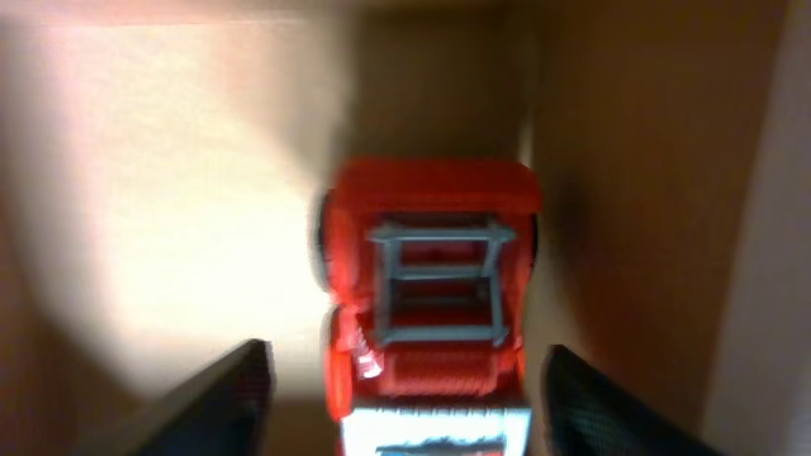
**Question:** The distance from the gripper fingertips to the red toy truck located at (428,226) is what in centimeters?
**Answer:** roughly 3.6 centimeters

